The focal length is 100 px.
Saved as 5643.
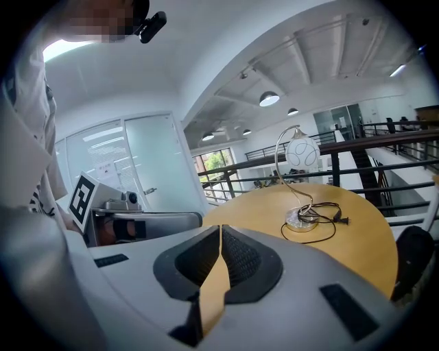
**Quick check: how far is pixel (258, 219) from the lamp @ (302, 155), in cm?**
roughly 38 centimetres

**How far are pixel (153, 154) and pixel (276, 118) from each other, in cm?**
roughly 541 centimetres

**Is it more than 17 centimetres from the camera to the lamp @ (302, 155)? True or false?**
true

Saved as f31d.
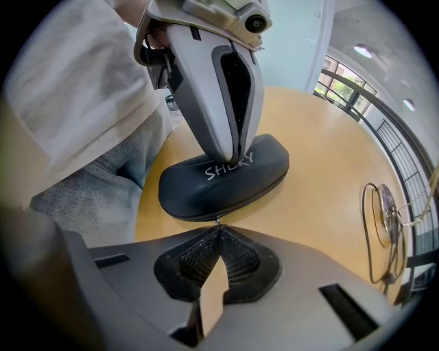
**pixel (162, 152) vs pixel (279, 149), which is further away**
pixel (162, 152)

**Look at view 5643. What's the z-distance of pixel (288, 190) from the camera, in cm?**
roughly 67 centimetres

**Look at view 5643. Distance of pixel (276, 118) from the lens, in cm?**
roughly 438 centimetres

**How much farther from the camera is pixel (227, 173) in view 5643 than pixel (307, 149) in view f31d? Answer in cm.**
140 centimetres

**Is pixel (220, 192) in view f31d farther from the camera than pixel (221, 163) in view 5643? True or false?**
false

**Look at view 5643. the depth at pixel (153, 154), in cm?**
roughly 156 centimetres

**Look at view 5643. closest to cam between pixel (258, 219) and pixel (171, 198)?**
pixel (258, 219)

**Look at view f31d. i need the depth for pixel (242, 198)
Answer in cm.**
roughly 10 centimetres

